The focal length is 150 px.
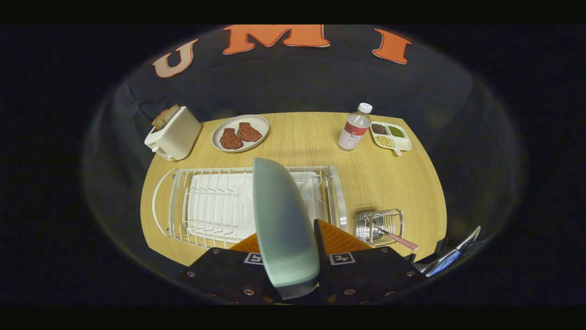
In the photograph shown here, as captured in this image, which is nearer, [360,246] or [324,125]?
[360,246]

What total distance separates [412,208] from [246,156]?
0.503 metres

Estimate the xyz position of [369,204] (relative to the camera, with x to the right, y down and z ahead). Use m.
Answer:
(0.181, 0.095, 0.337)

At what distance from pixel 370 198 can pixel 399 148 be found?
0.221 metres

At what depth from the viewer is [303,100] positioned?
1.601 ft

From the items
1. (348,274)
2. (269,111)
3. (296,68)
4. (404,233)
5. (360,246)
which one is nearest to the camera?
(348,274)

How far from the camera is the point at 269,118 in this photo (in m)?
0.479

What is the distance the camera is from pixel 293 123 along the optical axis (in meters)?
0.462

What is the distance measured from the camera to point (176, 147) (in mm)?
349

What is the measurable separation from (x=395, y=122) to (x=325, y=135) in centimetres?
32.2

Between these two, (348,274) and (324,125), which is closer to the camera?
(348,274)

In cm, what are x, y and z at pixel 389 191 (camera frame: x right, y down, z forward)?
(25.0, 6.3, 34.7)

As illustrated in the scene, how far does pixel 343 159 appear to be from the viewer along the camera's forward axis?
39.6 cm

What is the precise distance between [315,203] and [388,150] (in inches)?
11.90

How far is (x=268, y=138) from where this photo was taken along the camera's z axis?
0.433 meters

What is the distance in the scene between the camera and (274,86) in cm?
43.8

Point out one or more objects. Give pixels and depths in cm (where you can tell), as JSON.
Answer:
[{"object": "small wire basket", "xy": [379, 224]}, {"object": "wooden table", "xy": [302, 137], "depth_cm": 43.2}, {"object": "grey-green plate", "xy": [282, 220]}, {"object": "white wire dish rack", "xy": [206, 206]}]

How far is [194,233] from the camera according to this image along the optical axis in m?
0.298
